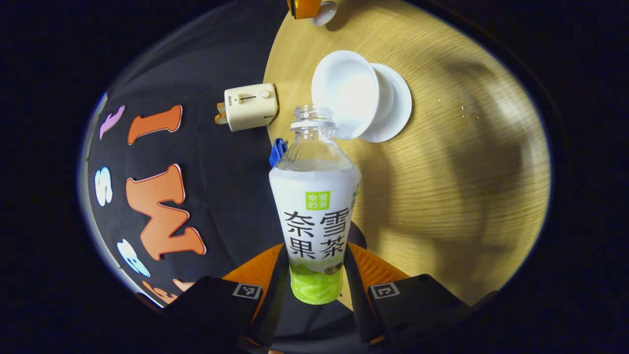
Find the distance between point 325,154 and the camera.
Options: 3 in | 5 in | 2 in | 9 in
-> 3 in
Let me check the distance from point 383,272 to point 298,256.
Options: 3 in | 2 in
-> 2 in
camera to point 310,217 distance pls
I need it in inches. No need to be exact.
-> 3 in
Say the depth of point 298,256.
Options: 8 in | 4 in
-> 4 in
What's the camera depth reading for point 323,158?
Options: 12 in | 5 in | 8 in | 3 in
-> 3 in
